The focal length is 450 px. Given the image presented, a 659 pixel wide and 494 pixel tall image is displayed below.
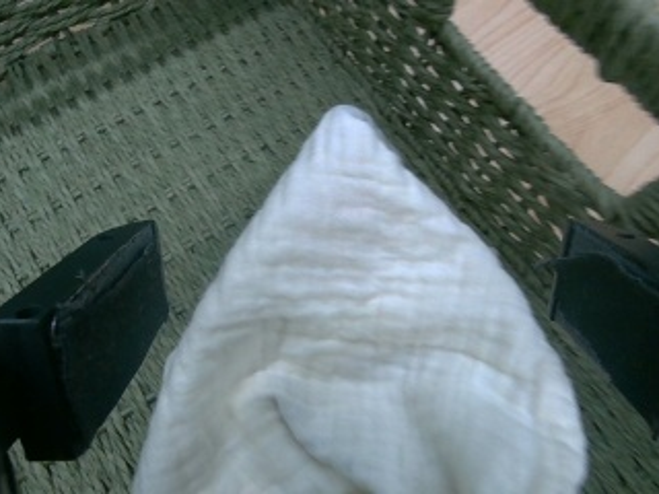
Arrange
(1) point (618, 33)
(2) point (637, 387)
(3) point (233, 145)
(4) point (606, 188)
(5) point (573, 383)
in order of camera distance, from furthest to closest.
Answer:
(3) point (233, 145) → (5) point (573, 383) → (4) point (606, 188) → (1) point (618, 33) → (2) point (637, 387)

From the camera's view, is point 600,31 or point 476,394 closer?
point 600,31

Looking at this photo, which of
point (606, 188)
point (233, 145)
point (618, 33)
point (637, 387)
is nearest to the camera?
point (637, 387)

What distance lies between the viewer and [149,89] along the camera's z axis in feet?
0.736

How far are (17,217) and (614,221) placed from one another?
23.6 centimetres

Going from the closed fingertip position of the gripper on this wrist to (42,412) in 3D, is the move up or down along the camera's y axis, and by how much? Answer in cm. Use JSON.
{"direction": "down", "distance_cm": 2.2}

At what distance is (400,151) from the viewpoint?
8.37 inches

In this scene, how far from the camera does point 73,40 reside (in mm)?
232

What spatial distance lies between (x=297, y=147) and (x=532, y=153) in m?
0.107

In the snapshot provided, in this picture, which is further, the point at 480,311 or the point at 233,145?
the point at 233,145

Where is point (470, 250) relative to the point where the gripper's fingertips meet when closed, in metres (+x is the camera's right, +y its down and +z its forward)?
(0.037, -0.001, 0.035)

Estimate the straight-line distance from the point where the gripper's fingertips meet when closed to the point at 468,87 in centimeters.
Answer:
8.5

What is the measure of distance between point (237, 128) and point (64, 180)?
0.275 feet

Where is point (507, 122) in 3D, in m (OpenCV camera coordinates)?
(0.060, -0.042, 0.151)

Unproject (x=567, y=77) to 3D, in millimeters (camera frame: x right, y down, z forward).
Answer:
(127, -91, 238)

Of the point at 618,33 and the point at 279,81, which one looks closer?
the point at 618,33

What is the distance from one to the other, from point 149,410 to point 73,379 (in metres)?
0.123

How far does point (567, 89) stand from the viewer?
0.235 m

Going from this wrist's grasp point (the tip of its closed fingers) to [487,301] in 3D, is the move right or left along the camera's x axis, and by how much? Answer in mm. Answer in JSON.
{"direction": "right", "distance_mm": 41}

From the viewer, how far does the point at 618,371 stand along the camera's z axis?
0.078 meters

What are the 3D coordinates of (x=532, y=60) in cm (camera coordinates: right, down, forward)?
(11.0, -10.1, 24.1)

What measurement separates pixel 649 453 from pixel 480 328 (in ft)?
0.331

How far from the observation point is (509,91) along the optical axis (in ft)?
0.482

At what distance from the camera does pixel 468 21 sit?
0.821 ft

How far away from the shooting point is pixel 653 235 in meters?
0.126

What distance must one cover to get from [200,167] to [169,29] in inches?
3.42

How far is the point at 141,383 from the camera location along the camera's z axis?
17.7 centimetres
